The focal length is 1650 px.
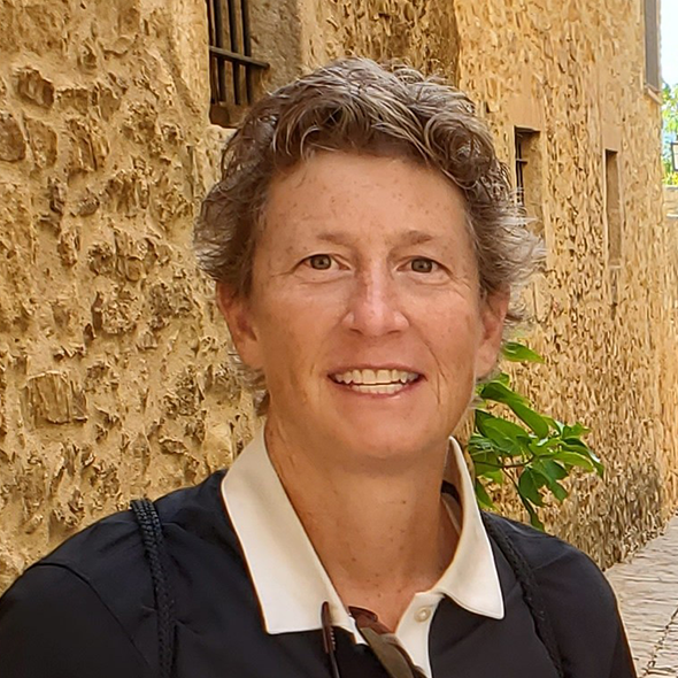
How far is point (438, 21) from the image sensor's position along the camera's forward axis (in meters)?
6.09

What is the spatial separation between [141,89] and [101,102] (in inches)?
6.8

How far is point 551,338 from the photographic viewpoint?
365 inches

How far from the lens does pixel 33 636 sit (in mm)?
1346

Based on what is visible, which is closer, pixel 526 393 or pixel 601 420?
pixel 526 393

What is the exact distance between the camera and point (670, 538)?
12.1 metres

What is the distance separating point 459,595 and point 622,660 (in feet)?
0.66

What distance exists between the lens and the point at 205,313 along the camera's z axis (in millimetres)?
3867

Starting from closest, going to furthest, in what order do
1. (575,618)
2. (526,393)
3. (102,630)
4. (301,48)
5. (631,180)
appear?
(102,630) < (575,618) < (301,48) < (526,393) < (631,180)

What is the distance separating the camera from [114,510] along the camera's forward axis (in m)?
3.40

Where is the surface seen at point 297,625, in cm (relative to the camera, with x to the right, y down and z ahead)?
(-4, 25, 144)

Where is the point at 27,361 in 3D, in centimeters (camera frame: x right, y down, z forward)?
(-59, 4, 310)

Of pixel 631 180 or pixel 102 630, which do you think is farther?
pixel 631 180

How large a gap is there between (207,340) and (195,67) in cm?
64

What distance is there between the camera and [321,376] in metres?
1.54

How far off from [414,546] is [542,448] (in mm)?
5075

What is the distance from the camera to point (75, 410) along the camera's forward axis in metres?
3.28

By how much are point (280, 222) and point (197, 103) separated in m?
2.31

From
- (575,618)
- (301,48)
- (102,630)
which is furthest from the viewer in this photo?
(301,48)

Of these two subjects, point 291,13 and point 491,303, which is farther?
point 291,13

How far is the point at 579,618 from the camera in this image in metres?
1.59

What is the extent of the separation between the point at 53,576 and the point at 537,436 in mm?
5502

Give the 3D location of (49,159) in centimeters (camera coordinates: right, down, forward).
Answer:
(-56, -35, 323)
